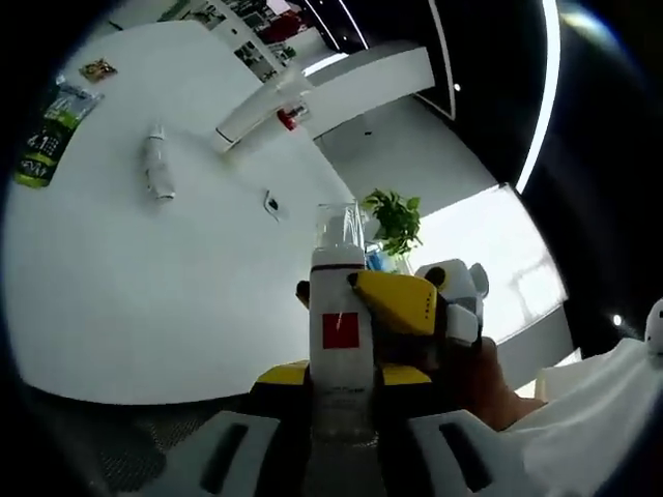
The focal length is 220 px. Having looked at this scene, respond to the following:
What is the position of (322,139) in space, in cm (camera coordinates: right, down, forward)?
(-33.0, -211.5, 333.1)

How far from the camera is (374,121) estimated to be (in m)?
3.085

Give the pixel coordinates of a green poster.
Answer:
(41, 145)

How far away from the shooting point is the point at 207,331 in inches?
6.80

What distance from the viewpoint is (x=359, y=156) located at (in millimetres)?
3011

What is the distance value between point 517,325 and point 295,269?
2.638m

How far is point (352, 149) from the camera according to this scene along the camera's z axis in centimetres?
309.0

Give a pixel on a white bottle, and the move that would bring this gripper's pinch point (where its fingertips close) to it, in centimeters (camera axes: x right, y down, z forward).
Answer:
(339, 347), offset (0.1, -1.5, -3.8)

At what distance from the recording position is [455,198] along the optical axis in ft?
7.944

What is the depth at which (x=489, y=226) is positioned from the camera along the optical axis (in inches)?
86.70

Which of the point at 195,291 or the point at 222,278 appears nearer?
the point at 195,291

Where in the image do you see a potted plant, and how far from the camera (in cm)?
(395, 218), 110.4 cm

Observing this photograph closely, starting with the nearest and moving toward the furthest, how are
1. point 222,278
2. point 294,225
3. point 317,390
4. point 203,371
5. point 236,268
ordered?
point 317,390, point 203,371, point 222,278, point 236,268, point 294,225

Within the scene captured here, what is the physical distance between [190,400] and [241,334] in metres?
0.100

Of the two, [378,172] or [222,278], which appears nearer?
[222,278]

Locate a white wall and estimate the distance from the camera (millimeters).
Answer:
[155,280], 139 millimeters

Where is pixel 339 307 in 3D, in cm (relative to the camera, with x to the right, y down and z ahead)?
(-0.1, 1.9, 9.2)

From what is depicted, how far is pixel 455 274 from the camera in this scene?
18.3cm

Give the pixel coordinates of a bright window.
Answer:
(509,259)

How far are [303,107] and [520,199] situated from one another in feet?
9.977

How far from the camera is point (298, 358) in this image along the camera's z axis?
0.282 metres

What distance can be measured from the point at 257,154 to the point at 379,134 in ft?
10.581
